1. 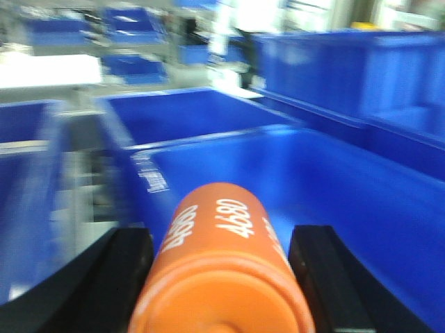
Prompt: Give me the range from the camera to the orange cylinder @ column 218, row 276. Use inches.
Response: 3.5 in

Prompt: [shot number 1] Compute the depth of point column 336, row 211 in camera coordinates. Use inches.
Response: 22.9 in

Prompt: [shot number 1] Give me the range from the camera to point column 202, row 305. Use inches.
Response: 3.5 in

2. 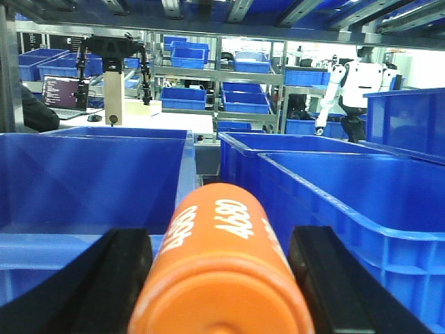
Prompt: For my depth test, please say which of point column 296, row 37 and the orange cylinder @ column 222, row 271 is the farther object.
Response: point column 296, row 37

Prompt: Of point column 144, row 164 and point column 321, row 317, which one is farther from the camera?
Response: point column 144, row 164

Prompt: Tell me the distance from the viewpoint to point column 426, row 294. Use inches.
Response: 10.0 in

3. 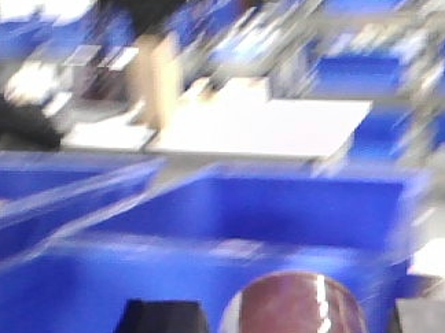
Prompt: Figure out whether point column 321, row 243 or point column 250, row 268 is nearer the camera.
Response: point column 250, row 268

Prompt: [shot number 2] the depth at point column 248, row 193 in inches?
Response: 5.8 in

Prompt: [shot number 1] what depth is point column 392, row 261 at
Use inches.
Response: 19.3 in

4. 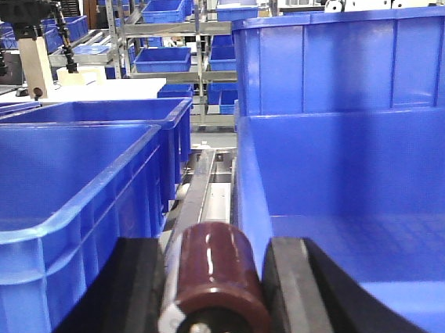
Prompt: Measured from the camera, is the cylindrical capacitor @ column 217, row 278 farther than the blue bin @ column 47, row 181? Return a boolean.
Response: false

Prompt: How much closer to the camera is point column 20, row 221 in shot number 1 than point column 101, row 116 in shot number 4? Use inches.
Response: 27.1 in

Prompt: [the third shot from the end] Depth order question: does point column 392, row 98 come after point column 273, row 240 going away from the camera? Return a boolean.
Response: true

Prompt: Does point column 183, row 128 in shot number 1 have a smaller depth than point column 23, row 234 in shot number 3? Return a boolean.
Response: false

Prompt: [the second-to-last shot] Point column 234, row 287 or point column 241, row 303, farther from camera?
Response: point column 234, row 287

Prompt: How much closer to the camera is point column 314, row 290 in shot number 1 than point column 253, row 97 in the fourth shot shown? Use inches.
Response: 20.2 in

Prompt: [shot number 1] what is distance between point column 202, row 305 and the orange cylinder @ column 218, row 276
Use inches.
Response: 0.3 in

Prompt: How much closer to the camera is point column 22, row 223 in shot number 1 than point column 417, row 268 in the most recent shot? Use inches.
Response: 5.5 in

